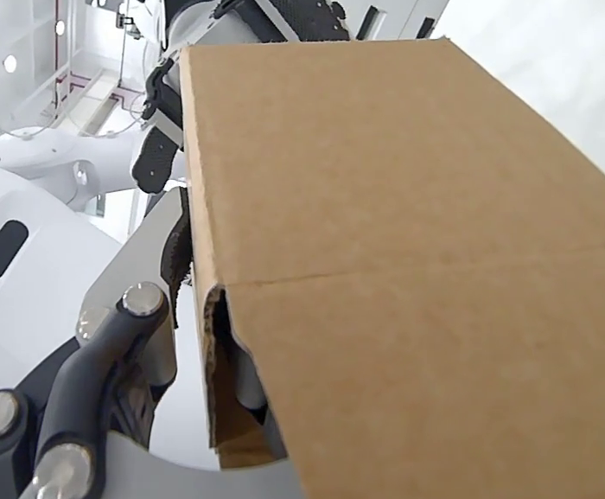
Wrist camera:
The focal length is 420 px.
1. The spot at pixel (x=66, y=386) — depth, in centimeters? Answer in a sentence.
Measured from the camera, the spot at pixel (x=66, y=386) is 6.8 cm away.
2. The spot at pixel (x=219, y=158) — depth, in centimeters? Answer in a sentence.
Measured from the camera, the spot at pixel (x=219, y=158) is 8.0 cm away.
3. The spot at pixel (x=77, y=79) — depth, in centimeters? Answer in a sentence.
Measured from the camera, the spot at pixel (x=77, y=79) is 589.9 cm away.
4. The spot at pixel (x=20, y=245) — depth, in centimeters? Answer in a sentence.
Measured from the camera, the spot at pixel (x=20, y=245) is 34.5 cm away.
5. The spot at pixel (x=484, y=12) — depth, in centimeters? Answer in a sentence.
Measured from the camera, the spot at pixel (x=484, y=12) is 56.6 cm away.
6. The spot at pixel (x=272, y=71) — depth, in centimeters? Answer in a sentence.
Measured from the camera, the spot at pixel (x=272, y=71) is 10.5 cm away.
